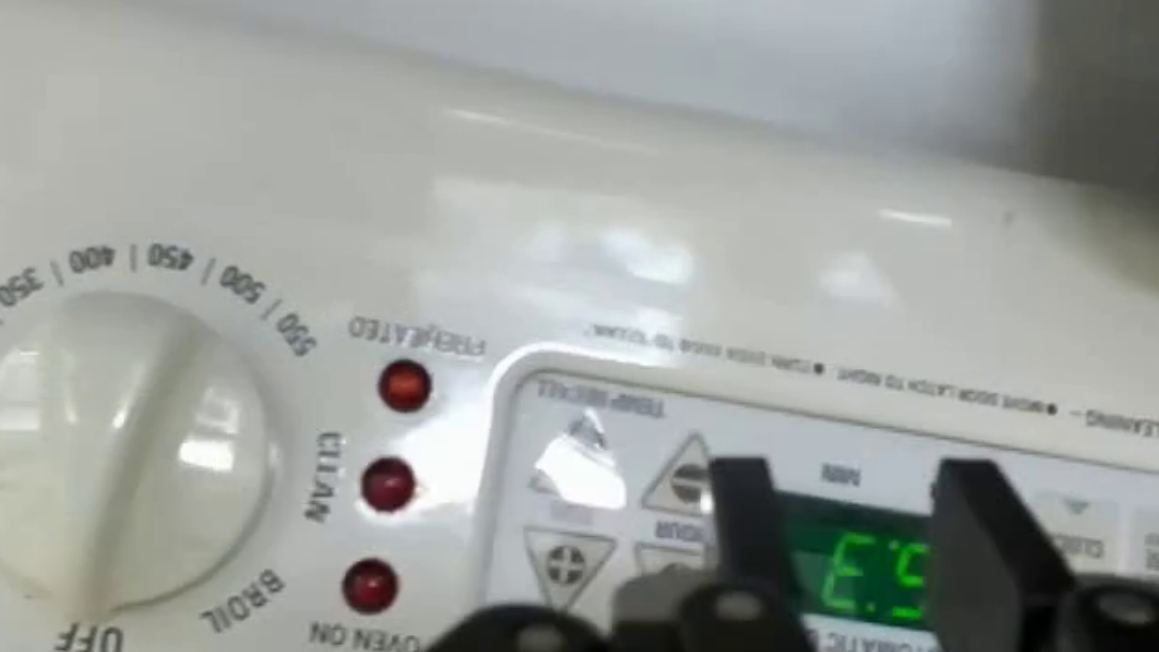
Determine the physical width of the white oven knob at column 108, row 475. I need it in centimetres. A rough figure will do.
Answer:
5cm
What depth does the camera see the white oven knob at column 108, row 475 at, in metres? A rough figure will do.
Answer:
0.21m
